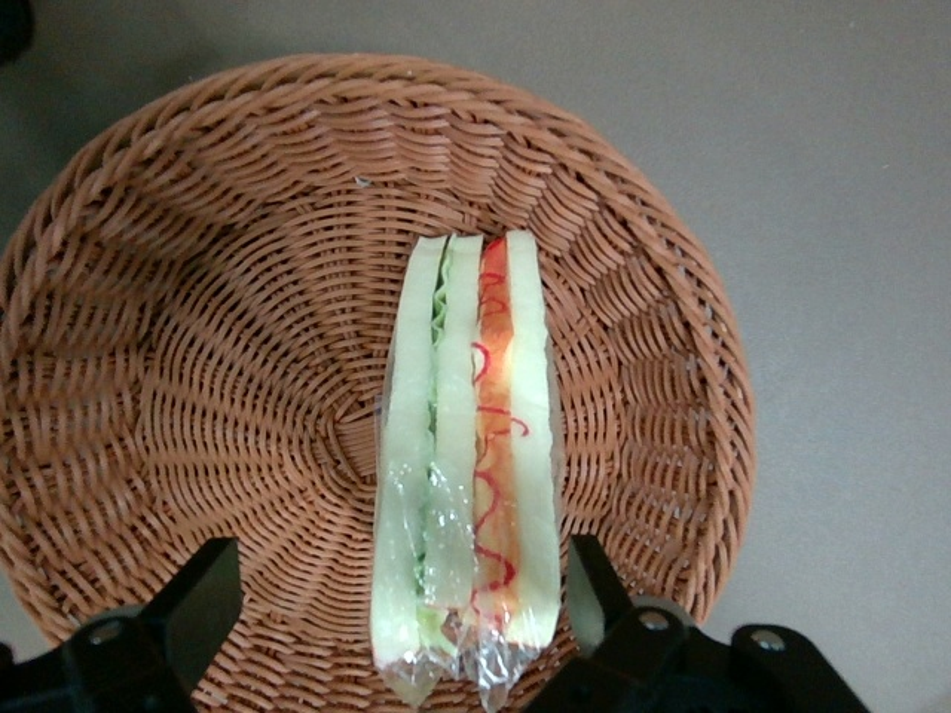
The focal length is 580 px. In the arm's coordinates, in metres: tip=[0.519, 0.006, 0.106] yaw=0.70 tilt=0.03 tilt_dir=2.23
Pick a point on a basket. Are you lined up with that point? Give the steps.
Basket: at (179, 297)
Where the gripper would land: (436, 548)
Gap right in the picture ~ -0.113 m
Gap up in the picture ~ 0.071 m
Picture right, in the arm's axes = (cos(yaw), sin(yaw)) = (cos(0.70), sin(0.70)) = (0.765, 0.644)
Picture up, in the arm's axes = (-sin(yaw), cos(yaw)) = (-0.644, 0.765)
Move = gap right * picture right + gap up * picture up = -0.113 * (0.765, 0.644) + 0.071 * (-0.644, 0.765) = (-0.132, -0.018) m
Target = tip + move = (0.519, 0.006) + (-0.132, -0.018) = (0.387, -0.012) m
Distance to move = sqrt((-0.132)**2 + (-0.018)**2) = 0.133 m
Lined up (within 0.02 m)? 0.133 >= 0.02, so no
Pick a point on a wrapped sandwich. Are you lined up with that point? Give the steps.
Wrapped sandwich: at (470, 462)
Where the gripper would land: (436, 548)
Gap right in the picture ~ 0.010 m
Gap up in the picture ~ 0.024 m
Picture right, in the arm's axes = (cos(yaw), sin(yaw)) = (cos(0.70), sin(0.70)) = (0.765, 0.644)
Picture up, in the arm's axes = (-sin(yaw), cos(yaw)) = (-0.644, 0.765)
Move = gap right * picture right + gap up * picture up = 0.010 * (0.765, 0.644) + 0.024 * (-0.644, 0.765) = (-0.008, 0.025) m
Target = tip + move = (0.519, 0.006) + (-0.008, 0.025) = (0.511, 0.031) m
Distance to move = sqrt((-0.008)**2 + 0.025**2) = 0.026 m
Lined up (within 0.02 m)? 0.026 >= 0.02, so no
